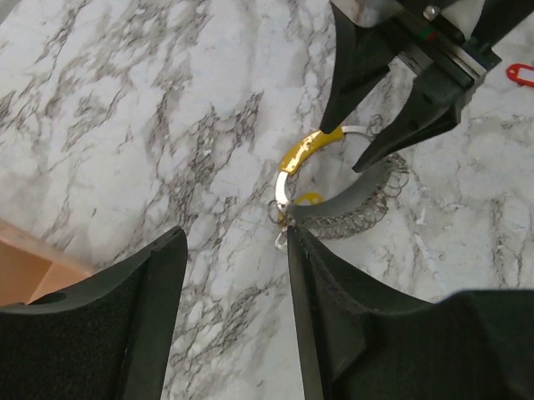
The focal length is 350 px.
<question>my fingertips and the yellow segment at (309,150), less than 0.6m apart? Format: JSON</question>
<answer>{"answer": true}</answer>
